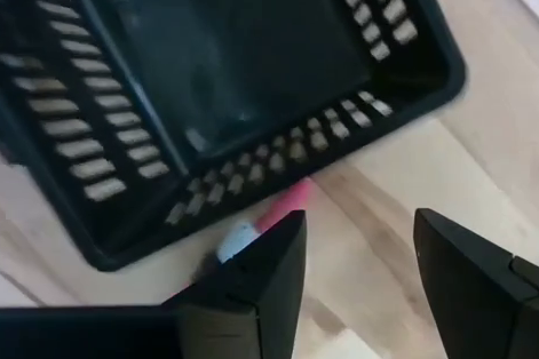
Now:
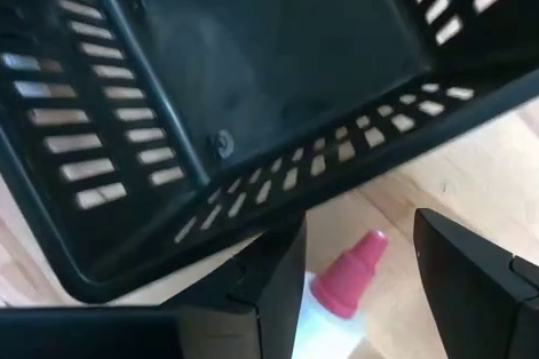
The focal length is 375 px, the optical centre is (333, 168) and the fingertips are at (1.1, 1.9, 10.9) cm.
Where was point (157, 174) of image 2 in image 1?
[145, 168]
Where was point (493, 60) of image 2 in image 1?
[408, 80]
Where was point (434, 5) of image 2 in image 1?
[368, 28]
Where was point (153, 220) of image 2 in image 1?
[147, 205]
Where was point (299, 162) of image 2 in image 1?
[262, 156]
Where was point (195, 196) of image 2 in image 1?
[177, 184]
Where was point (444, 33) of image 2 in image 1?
[377, 51]
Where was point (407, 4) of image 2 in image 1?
[349, 22]
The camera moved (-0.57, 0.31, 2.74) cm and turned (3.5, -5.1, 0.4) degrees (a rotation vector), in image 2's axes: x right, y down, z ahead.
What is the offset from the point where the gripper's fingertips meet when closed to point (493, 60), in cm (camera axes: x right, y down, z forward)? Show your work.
Match in image 1: (408, 80)
Lens distortion: small
With the camera's turn undone = (408, 80) rotated by (-3.5, 5.1, -0.4) degrees = (442, 102)
Disparity in x = 442 - 493 = -51 px
Pixels from centre = 442 - 333 = 109 px
Depth = (focal length × move right - pixels from centre × move ahead) / disparity = (375 × (-0.57) - 109 × 2.74) / (-51) = (-213.75 - 298.66) / (-51) = -512.41 / (-51) = 10.0 cm
Right of the camera = (x - centre x) × depth / focal length = (493 - 333) × 10.0 / 375 = 4.3 cm
Down from the camera = (y - centre y) × depth / focal length = (60 - 168) × 10.0 / 375 = -2.9 cm
From the fingertips = (right, down, depth) - fingertips = (4.3, -2.9, 10.0) - (1.1, 1.9, 10.9) = (3.2, -4.8, -0.9) cm
Between the fingers? no
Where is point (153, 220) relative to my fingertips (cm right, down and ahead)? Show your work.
Match in image 1: (147, 205)
Lens distortion: too large to triangulate
Depth by eye ≈ 9.7 cm
Right of the camera = (x - centre x) × depth / focal length = (153 - 333) × 9.7 / 375 = -4.7 cm
Down from the camera = (y - centre y) × depth / focal length = (220 - 168) × 9.7 / 375 = 1.3 cm
From the fingertips = (right, down, depth) - fingertips = (-4.7, 1.3, 9.7) - (1.1, 1.9, 10.9) = (-5.8, -0.6, -1.2) cm
Between the fingers? no
